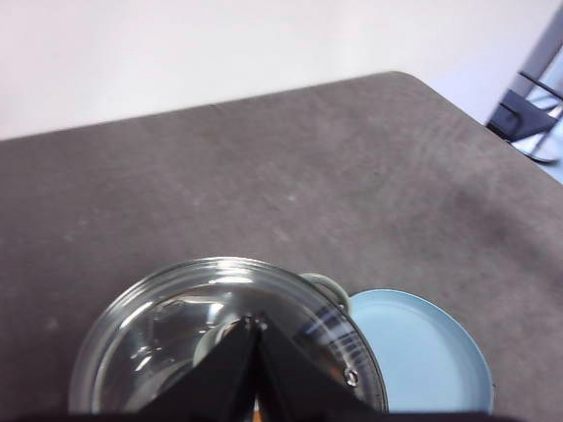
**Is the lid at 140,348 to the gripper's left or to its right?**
left

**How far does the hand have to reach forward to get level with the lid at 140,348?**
20.6cm

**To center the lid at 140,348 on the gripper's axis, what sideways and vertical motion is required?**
left 9.7cm, down 14.9cm

